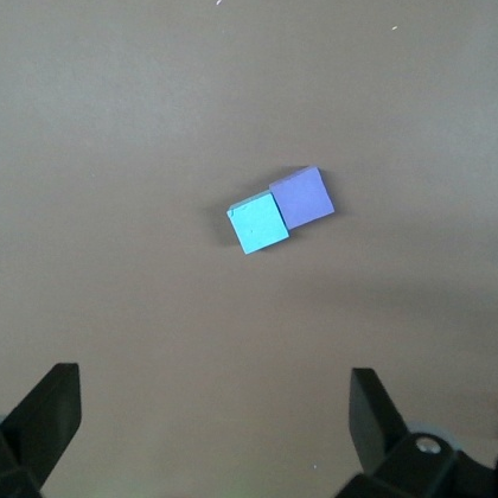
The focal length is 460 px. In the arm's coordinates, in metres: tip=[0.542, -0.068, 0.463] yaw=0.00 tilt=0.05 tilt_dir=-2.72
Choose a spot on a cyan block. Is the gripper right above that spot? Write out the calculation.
Cyan block: at (255, 216)
Going straight down, the gripper lands at: (251, 233)
Gap right in the image ≈ 0.006 m
Gap up in the image ≈ 0.021 m
Image right, in the arm's axes = (cos(yaw), sin(yaw)) = (cos(0.00), sin(0.00)) = (1.000, 0.000)
Image up, in the arm's axes = (-sin(yaw), cos(yaw)) = (0.000, 1.000)
Move = gap right · image right + gap up · image up = 0.006 · (1.000, 0.000) + 0.021 · (0.000, 1.000) = (0.006, 0.021) m
New position = tip + move = (0.542, -0.068) + (0.006, 0.021) = (0.548, -0.047) m
Length of the move = √(0.006² + 0.021²) = 0.022 m
Lined up (within 0.02 m)? 0.022 ≥ 0.02, so no
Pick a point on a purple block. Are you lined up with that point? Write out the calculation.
Purple block: at (300, 195)
Going straight down, the gripper lands at: (251, 233)
Gap right in the image ≈ 0.061 m
Gap up in the image ≈ 0.046 m
Image right, in the arm's axes = (cos(yaw), sin(yaw)) = (cos(0.00), sin(0.00)) = (1.000, 0.000)
Image up, in the arm's axes = (-sin(yaw), cos(yaw)) = (0.000, 1.000)
Move = gap right · image right + gap up · image up = 0.061 · (1.000, 0.000) + 0.046 · (0.000, 1.000) = (0.061, 0.046) m
New position = tip + move = (0.542, -0.068) + (0.061, 0.046) = (0.603, -0.022) m
Length of the move = √(0.061² + 0.046²) = 0.076 m
Lined up (within 0.02 m)? 0.076 ≥ 0.02, so no
